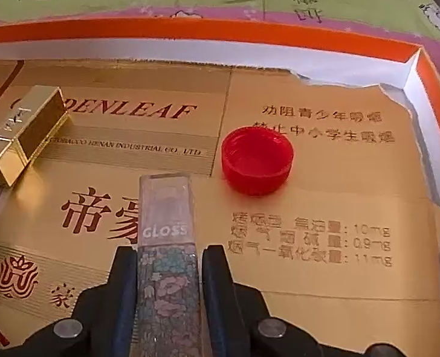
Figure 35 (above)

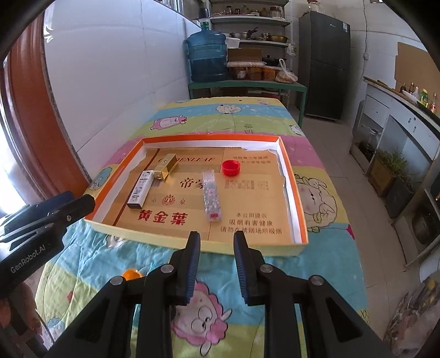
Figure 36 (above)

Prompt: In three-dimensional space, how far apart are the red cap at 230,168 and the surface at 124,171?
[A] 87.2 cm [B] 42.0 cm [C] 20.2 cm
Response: C

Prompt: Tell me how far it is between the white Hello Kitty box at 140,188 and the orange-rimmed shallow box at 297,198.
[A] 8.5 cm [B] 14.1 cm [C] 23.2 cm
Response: C

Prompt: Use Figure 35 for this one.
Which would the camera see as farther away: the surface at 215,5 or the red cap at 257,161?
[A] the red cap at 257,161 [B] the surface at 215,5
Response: B

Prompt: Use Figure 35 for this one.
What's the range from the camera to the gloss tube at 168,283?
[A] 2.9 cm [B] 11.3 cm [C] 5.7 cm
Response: B

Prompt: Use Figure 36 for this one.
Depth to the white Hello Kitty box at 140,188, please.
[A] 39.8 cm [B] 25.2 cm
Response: B

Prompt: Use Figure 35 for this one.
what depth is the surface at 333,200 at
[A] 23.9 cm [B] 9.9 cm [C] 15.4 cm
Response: C

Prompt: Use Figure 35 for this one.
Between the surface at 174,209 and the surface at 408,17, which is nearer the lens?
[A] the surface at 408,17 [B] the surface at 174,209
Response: B

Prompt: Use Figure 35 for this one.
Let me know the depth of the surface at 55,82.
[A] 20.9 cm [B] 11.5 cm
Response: A

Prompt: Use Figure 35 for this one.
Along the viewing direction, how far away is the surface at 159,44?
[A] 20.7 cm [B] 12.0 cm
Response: A

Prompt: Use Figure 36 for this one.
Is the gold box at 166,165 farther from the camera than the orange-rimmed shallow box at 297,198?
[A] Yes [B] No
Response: A

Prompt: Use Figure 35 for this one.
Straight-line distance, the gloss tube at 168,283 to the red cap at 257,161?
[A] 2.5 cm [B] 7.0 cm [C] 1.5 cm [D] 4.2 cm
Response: B

